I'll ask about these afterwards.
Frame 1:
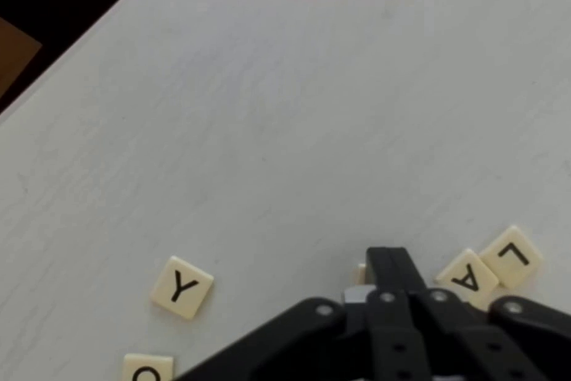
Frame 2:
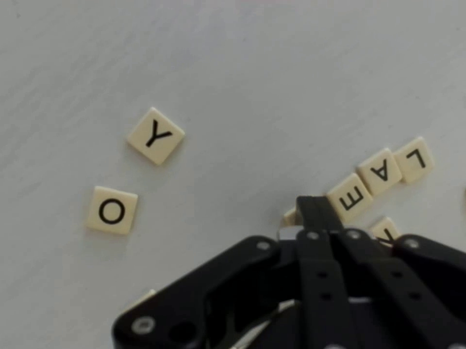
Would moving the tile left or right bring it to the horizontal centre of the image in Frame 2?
Right.
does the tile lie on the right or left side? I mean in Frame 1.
Left.
